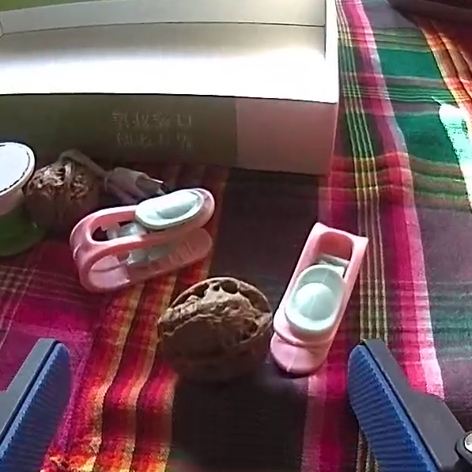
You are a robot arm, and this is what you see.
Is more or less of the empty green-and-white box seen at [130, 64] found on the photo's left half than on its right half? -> more
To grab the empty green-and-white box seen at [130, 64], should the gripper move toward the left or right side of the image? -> left
